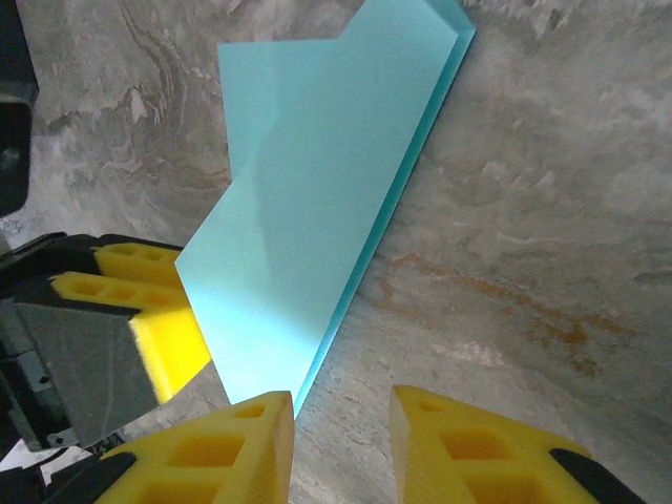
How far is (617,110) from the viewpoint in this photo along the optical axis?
7.4 cm

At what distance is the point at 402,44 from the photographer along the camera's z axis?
9.5 cm

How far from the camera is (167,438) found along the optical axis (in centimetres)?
6.9

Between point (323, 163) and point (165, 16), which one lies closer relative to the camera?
point (323, 163)

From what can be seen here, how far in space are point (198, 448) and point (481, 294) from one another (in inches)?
2.80

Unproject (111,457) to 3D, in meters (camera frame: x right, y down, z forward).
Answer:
(-0.036, 0.032, 0.064)

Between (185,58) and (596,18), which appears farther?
(185,58)

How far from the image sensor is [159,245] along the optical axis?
19.1 cm

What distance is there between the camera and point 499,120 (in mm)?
90

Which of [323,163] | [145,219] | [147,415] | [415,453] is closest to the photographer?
[415,453]

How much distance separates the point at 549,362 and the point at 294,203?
0.077m

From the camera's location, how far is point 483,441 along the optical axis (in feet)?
0.235

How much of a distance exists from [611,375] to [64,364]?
0.154 meters

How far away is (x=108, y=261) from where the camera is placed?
0.167 metres

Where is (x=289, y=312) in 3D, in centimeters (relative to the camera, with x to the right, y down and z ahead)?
(-1.6, 2.0, 13.4)

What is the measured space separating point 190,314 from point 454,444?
0.103 m

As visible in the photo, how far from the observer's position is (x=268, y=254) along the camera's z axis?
0.128m

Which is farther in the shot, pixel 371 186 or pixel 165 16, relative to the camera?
pixel 165 16

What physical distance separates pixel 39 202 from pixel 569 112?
62.6cm

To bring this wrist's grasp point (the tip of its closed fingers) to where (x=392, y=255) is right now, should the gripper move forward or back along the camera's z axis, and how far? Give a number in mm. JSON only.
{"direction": "forward", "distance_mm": 26}

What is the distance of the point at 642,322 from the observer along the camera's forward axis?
0.078 metres

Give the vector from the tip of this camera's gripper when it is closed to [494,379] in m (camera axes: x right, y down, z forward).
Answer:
(0.039, -0.003, 0.010)

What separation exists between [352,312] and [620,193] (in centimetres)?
8.4

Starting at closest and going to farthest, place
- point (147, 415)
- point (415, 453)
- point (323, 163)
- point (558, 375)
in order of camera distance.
1. point (415, 453)
2. point (558, 375)
3. point (323, 163)
4. point (147, 415)

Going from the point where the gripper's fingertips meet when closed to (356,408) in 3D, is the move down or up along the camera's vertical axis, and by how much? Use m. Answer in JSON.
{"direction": "down", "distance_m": 0.020}

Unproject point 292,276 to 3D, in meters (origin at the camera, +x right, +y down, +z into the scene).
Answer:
(-0.014, 0.008, 0.128)

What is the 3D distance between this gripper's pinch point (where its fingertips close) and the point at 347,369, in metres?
0.052
